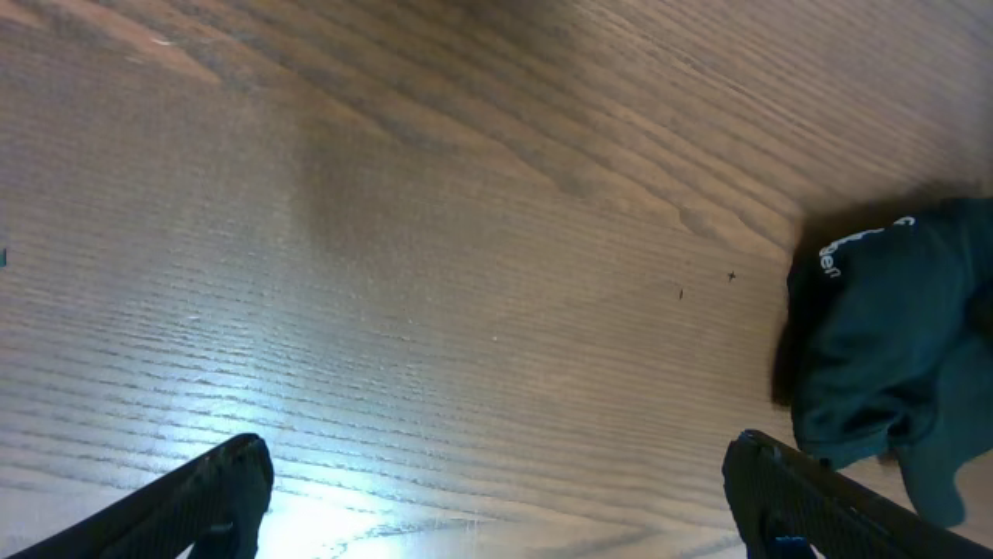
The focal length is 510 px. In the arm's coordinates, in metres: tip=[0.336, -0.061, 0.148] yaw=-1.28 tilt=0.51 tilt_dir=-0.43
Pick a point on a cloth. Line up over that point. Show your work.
Cloth: at (891, 294)
Where the gripper would land: (385, 324)
Offset right in the image ≈ 0.290 m
Offset up in the image ≈ 0.012 m
Image right, in the arm's axes = (cos(yaw), sin(yaw)) = (cos(-1.28), sin(-1.28)) = (0.287, -0.958)
Image up, in the arm's axes = (-sin(yaw), cos(yaw)) = (0.958, 0.287)
Move = offset right · image right + offset up · image up = 0.290 · (0.287, -0.958) + 0.012 · (0.958, 0.287) = (0.095, -0.274) m
New position = tip + move = (0.336, -0.061) + (0.095, -0.274) = (0.431, -0.335) m
Length of the move = √(0.095² + (-0.274)²) = 0.290 m
Lined up already (within 0.02 m)? 0.290 ≥ 0.02, so no
